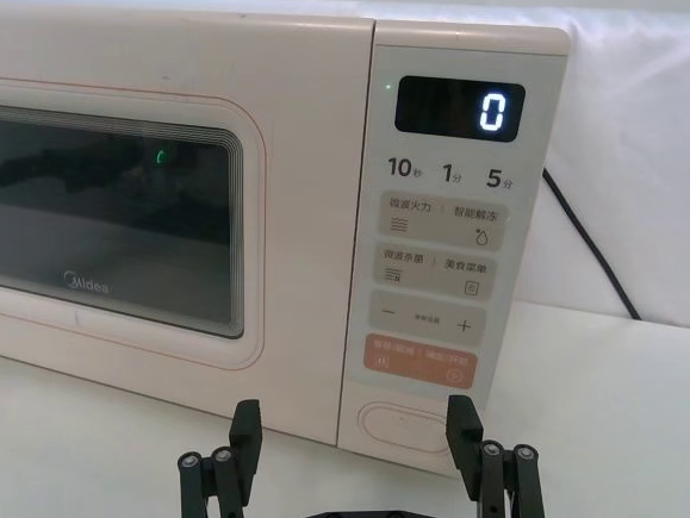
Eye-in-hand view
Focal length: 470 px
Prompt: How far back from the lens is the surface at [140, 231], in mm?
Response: 266 mm

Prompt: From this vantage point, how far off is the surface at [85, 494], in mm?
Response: 253 mm

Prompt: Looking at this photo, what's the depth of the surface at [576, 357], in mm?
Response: 414 mm

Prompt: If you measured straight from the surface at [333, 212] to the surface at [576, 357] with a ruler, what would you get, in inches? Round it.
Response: 12 in

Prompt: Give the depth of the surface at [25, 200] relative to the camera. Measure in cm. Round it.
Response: 28 cm

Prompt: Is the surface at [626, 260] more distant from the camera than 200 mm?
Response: yes

